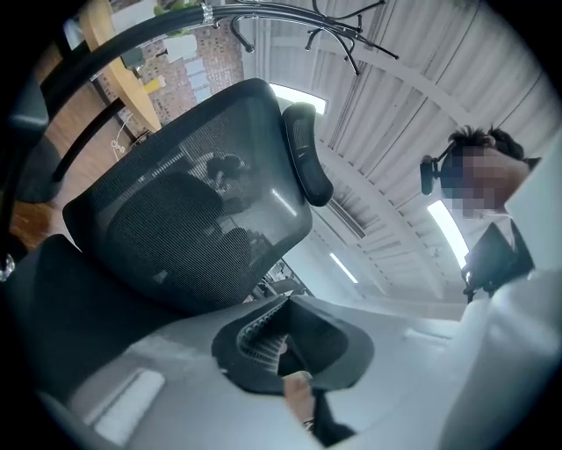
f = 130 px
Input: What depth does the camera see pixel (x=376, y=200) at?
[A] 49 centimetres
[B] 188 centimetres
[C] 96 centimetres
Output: B
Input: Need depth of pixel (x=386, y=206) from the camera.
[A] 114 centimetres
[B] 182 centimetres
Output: B
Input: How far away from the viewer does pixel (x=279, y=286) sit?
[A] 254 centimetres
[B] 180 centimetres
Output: B
